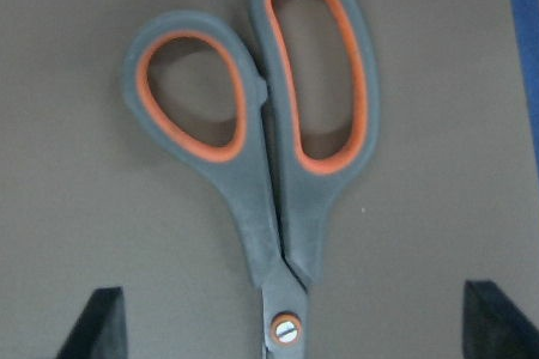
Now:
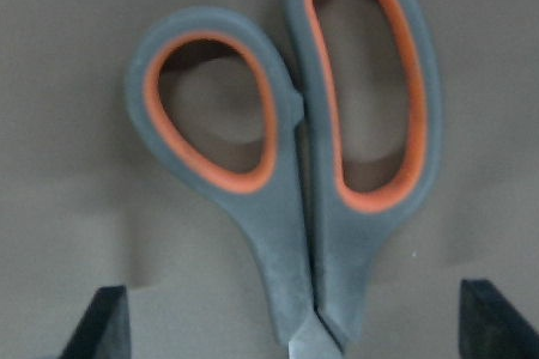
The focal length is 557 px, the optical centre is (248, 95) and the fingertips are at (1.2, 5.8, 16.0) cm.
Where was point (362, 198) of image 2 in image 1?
[317, 163]
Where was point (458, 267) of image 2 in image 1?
[399, 220]
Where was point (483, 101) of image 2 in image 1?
[412, 82]
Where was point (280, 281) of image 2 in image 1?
[253, 233]
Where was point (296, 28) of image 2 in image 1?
[259, 25]
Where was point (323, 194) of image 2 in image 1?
[286, 161]
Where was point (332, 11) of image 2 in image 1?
[288, 11]
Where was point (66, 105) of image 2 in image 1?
[70, 95]
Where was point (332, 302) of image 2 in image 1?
[296, 249]
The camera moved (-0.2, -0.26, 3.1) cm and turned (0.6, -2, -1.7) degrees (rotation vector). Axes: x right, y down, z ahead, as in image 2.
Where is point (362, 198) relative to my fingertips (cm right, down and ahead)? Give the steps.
In image 1: (317, 163)
Lens distortion: small
Corrected for the turn = (317, 163) rotated by (-0.6, 2, 1.7) degrees = (335, 172)
Shift in x = 335 - 362 = -27 px
Pixels from centre = 335 - 248 = 87 px
Depth = (focal length · move right - pixels from centre · move ahead) / shift = (557 · (-0.2) - 87 · 3.1) / (-27) = (-111.4 - 269.7) / (-27) = -381.1 / (-27) = 14.1 cm
Right of the camera = (x - centre x) · depth / focal length = (362 - 248) · 14.1 / 557 = 2.9 cm
Down from the camera = (y - centre y) · depth / focal length = (198 - 95) · 14.1 / 557 = 2.6 cm
Offset = (right, down, depth) - fingertips = (2.9, 2.6, 14.1) - (1.2, 5.8, 16.0) = (1.7, -3.2, -1.9) cm
Between the fingers? no
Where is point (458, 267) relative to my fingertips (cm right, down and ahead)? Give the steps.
In image 1: (399, 220)
Lens distortion: small
Corrected for the turn = (399, 220) rotated by (-0.6, 2, 1.7) degrees = (417, 232)
Shift in x = 417 - 458 = -41 px
Pixels from centre = 417 - 248 = 169 px
Depth = (focal length · move right - pixels from centre · move ahead) / shift = (557 · (-0.2) - 169 · 3.1) / (-41) = (-111.4 - 523.9) / (-41) = -635.3 / (-41) = 15.5 cm
Right of the camera = (x - centre x) · depth / focal length = (458 - 248) · 15.5 / 557 = 5.8 cm
Down from the camera = (y - centre y) · depth / focal length = (267 - 95) · 15.5 / 557 = 4.8 cm
Offset = (right, down, depth) - fingertips = (5.8, 4.8, 15.5) - (1.2, 5.8, 16.0) = (4.6, -1.0, -0.5) cm
Between the fingers? maybe
